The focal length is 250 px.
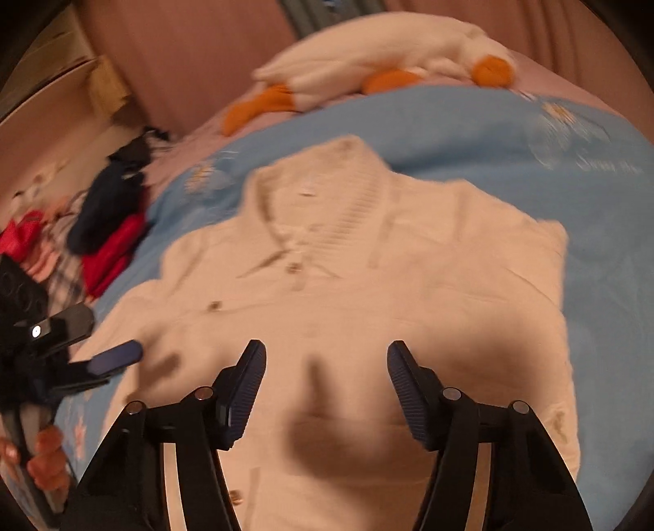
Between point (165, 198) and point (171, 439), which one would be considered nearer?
point (171, 439)

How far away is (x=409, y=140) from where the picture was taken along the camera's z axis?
299mm

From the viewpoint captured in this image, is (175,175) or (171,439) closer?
(171,439)

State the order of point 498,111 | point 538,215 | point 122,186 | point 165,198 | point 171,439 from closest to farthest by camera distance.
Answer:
point 171,439
point 538,215
point 498,111
point 122,186
point 165,198

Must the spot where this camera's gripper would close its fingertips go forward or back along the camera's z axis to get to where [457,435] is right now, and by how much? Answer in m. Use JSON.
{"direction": "back", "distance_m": 0.076}

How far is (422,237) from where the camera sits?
235 millimetres

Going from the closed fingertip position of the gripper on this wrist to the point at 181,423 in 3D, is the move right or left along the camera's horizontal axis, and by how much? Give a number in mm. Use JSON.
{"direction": "left", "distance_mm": 44}

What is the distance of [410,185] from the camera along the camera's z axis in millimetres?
273

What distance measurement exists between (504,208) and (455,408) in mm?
220

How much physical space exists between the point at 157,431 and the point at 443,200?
297 millimetres

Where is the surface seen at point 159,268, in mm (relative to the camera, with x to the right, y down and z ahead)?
(-328, -24, 415)

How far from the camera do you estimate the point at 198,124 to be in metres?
1.089

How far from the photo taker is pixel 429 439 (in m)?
0.061

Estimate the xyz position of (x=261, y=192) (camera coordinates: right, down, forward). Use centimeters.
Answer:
(-8.9, -11.9, 32.0)

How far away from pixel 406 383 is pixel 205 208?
19.56 inches

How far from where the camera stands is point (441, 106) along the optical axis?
285 millimetres

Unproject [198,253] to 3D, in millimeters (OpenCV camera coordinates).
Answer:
(-183, -38, 325)

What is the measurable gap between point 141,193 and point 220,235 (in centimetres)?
38.3

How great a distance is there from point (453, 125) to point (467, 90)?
0.110m

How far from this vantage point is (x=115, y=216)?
1.449ft

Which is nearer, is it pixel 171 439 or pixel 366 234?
pixel 171 439

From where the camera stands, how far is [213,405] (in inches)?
2.72

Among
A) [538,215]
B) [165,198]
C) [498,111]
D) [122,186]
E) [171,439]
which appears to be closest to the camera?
[171,439]

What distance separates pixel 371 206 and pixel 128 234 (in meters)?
0.582

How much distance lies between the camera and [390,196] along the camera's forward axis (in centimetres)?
26.9

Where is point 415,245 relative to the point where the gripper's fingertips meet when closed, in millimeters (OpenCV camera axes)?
(84, -70, 104)

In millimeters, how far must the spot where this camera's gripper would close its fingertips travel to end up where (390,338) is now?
62
